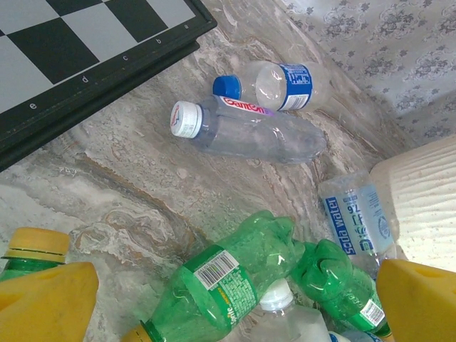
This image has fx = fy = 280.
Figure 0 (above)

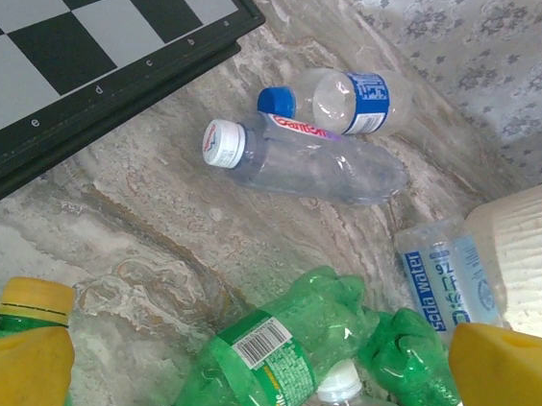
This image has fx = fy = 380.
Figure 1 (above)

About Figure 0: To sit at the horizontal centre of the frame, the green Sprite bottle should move right.
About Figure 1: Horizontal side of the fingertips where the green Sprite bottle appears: right
